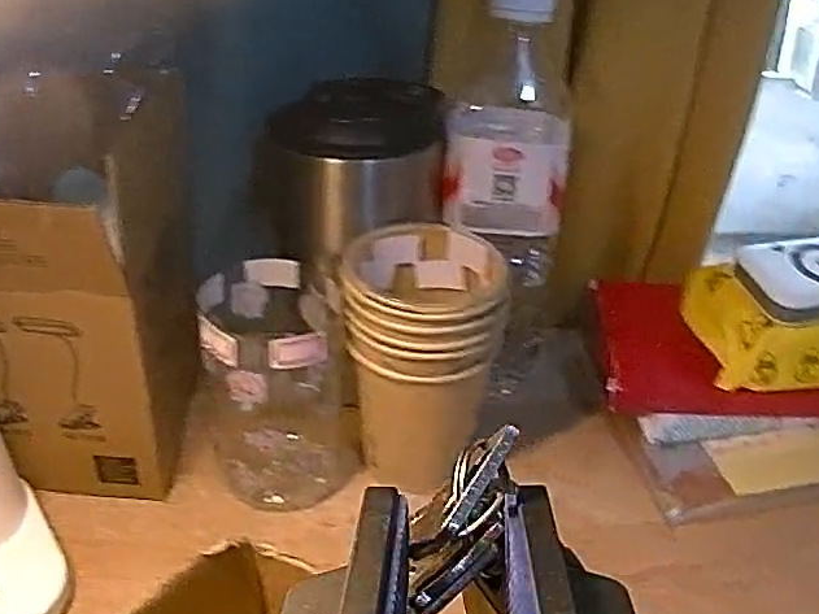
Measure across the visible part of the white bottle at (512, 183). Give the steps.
True size ≈ 5.8 cm
Opposite edges: (444, 180), (563, 186)
Size in the image = √((563 − 444)² + (186 − 180)²) = 119 px
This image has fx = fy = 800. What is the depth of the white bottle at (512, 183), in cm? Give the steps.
Depth = focal length × true size / size in the image = 800 × 5.8 / 119 = 39.0 cm
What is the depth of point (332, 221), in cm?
36.7
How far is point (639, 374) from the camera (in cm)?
41.5
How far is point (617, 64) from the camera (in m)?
0.41
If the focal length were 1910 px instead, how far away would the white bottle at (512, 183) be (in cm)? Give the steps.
Depth = focal length × true size / size in the image = 1910 × 5.8 / 119 = 93.1 cm
